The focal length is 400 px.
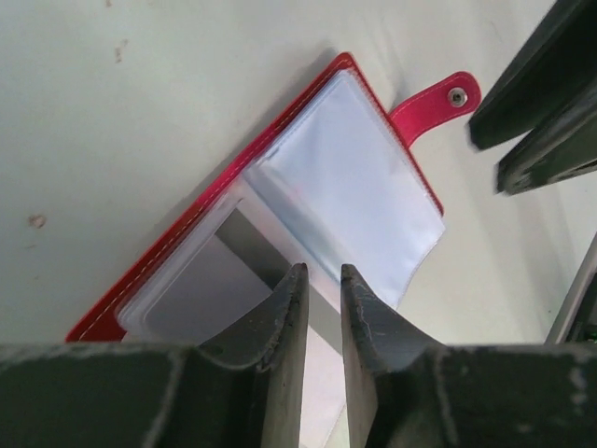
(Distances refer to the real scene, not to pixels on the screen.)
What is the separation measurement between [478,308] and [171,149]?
0.687 feet

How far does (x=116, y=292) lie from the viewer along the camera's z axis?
124 mm

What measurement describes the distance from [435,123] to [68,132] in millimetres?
165

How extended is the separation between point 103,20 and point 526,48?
0.124 meters

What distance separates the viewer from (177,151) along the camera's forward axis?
139mm

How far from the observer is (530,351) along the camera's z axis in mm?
32

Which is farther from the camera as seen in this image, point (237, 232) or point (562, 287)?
point (562, 287)

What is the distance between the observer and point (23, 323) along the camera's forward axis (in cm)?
11.1

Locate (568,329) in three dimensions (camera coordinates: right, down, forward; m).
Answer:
(0.236, 0.093, 0.331)

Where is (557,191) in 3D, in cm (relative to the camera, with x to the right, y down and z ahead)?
(23.1, -2.9, 34.0)

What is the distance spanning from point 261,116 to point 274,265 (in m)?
0.059

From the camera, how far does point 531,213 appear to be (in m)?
0.305

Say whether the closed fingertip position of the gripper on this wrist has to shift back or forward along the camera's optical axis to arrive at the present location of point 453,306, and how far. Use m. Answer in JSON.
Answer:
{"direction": "forward", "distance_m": 0.083}

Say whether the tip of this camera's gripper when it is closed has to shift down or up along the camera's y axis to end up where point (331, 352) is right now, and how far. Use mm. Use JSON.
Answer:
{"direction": "down", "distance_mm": 33}

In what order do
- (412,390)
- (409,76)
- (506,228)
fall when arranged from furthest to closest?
(506,228), (409,76), (412,390)

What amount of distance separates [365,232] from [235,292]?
0.212ft

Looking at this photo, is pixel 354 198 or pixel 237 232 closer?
pixel 237 232

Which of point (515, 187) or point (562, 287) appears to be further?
point (562, 287)

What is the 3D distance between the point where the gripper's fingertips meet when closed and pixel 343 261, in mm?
20

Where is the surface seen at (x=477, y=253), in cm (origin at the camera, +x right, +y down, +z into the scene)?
(11.6, 1.9, 25.1)

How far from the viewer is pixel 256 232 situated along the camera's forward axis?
14.6cm

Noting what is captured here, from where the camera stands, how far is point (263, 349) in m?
0.074

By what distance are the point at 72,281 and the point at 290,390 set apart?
7.5 cm

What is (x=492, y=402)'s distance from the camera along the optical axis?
3.0 cm

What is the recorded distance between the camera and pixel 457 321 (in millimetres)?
234

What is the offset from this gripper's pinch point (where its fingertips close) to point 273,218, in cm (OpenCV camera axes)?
(-1.8, -2.0, 0.1)

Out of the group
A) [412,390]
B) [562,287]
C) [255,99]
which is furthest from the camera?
[562,287]
